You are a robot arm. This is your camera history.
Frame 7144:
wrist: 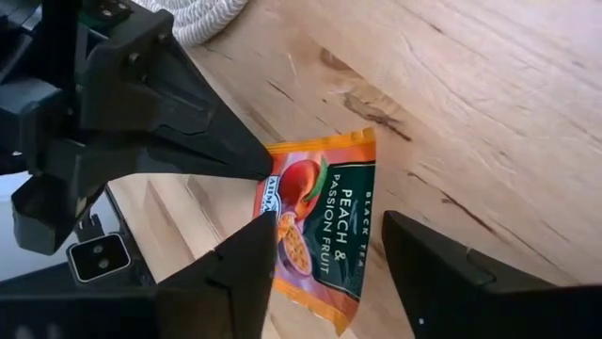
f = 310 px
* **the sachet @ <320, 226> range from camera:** 0.120 m
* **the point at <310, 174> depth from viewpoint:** 0.125 m
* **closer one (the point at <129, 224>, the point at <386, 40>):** The point at <386, 40>
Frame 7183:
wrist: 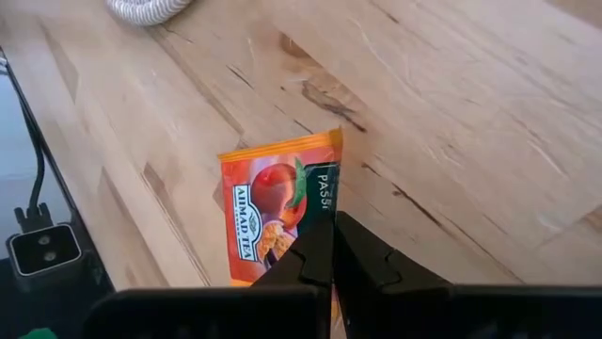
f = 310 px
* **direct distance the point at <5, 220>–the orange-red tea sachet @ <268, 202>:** 0.308 m
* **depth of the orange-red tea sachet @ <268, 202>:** 0.123 m
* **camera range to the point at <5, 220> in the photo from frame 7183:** 0.280 m
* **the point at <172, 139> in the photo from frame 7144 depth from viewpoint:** 0.127 m
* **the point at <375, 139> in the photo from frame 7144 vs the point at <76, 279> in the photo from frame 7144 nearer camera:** The point at <375, 139> in the photo from frame 7144
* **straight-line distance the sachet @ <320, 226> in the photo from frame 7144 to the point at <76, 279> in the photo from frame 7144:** 0.267 m
